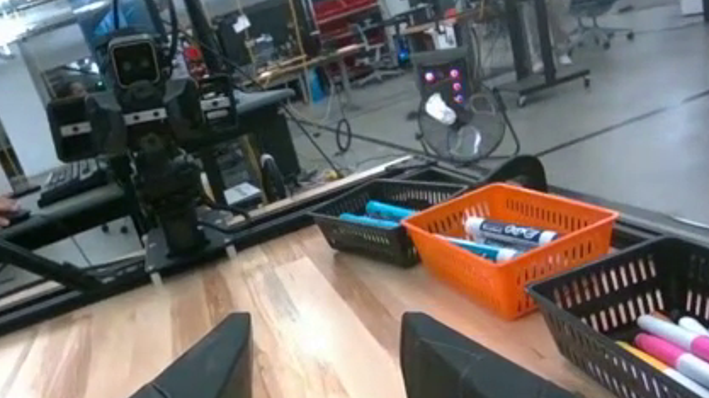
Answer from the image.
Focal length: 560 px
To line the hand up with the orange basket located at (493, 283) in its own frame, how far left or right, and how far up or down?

15.5 centimetres to the right; 12.5 centimetres down

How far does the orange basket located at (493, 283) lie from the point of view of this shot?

41.8 centimetres

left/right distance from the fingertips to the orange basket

15.5 centimetres to the right

